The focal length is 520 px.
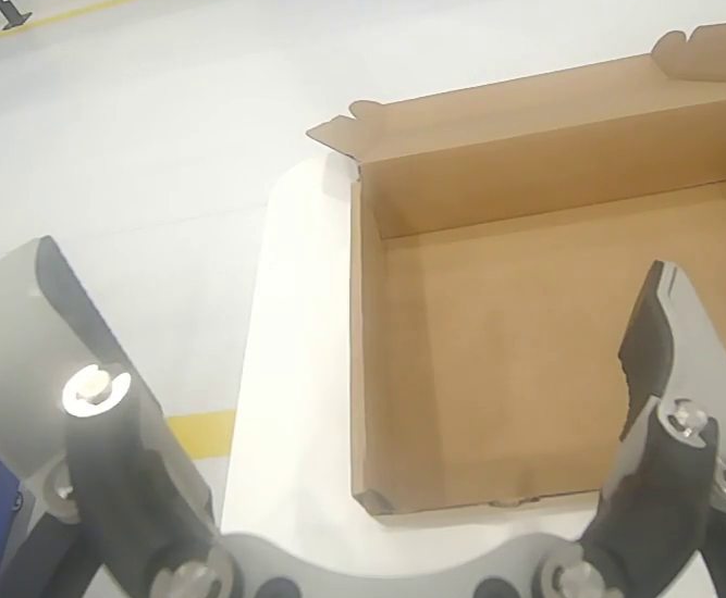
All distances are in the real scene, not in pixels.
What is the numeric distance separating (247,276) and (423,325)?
3.855 feet

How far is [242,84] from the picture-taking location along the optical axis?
204.7 centimetres

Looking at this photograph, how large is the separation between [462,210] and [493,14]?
6.140ft

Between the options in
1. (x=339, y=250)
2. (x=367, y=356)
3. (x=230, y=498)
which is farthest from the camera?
(x=339, y=250)

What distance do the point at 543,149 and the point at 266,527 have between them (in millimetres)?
305

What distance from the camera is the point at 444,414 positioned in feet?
1.074

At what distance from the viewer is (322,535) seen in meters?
0.310

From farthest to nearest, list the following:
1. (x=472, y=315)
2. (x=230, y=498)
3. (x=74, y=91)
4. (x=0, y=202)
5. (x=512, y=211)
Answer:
(x=74, y=91)
(x=0, y=202)
(x=512, y=211)
(x=472, y=315)
(x=230, y=498)

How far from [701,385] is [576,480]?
22.4 cm

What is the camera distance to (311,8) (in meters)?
2.271

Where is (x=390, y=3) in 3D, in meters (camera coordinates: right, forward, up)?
(0.114, 2.128, 1.281)

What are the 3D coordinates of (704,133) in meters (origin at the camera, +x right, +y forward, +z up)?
(0.242, 0.339, 0.116)

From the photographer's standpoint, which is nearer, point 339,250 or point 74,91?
point 339,250

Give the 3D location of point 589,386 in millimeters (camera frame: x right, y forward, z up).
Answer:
(137, 313, -53)

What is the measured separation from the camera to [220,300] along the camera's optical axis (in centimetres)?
145.7

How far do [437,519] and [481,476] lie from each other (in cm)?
3.4

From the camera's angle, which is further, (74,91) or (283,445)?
(74,91)

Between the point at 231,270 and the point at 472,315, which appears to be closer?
the point at 472,315

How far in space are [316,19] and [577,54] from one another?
1175mm

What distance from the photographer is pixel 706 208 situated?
355mm

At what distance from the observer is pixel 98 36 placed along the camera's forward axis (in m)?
2.680

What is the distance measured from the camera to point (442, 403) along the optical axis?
0.331m

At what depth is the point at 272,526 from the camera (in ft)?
1.044
